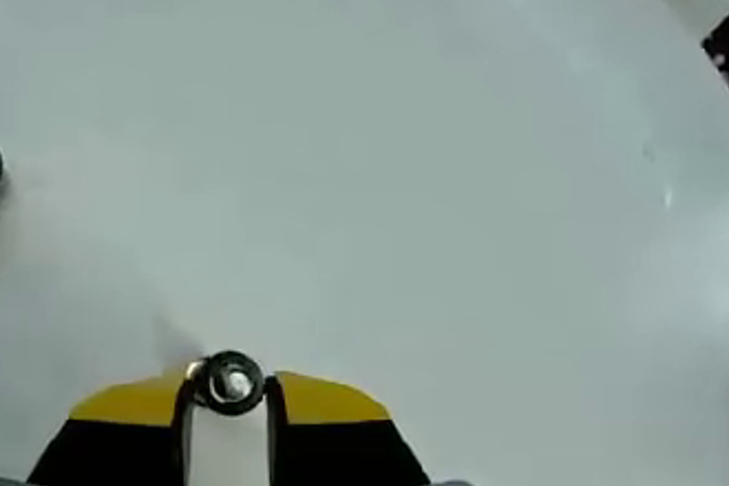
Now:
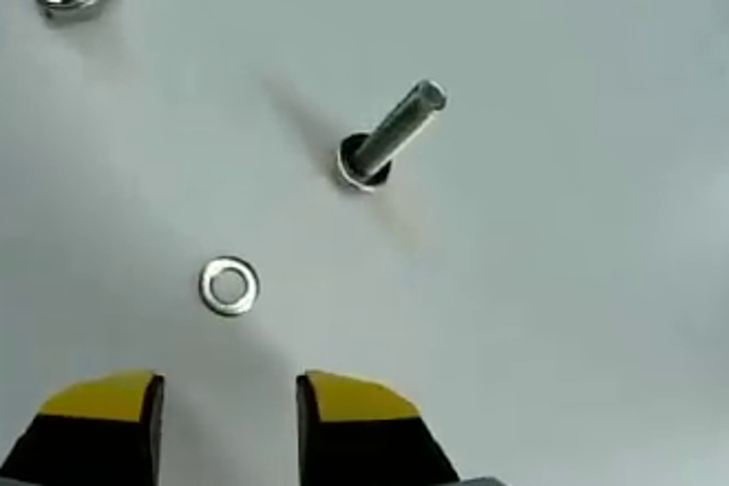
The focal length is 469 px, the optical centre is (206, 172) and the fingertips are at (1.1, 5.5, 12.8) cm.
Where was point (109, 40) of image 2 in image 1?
[1, 234]
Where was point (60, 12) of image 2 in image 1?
out of view
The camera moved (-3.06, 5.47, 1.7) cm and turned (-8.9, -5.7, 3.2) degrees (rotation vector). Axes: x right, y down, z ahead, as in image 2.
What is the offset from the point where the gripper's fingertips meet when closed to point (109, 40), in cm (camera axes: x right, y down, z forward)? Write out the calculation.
In image 1: (1, 234)
Lens distortion: too large to triangulate
Estimated depth: about 17.6 cm
Right of the camera: about -3.8 cm
Down from the camera: about -5.2 cm
From the fingertips = (right, down, depth) - fingertips = (-3.8, -5.2, 17.6) - (1.1, 5.5, 12.8) = (-4.9, -10.7, 4.8) cm
Is that point where the fingertips would close? no
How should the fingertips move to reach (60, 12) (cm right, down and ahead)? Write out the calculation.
In image 1: out of view, so can't triangulate
Estimated depth: about 16.6 cm
Right of the camera: about -5.6 cm
Down from the camera: about -6.2 cm
From the fingertips = (right, down, depth) - fingertips = (-5.6, -6.2, 16.6) - (1.1, 5.5, 12.8) = (-6.7, -11.7, 3.8) cm
Is that point where the fingertips would close? no
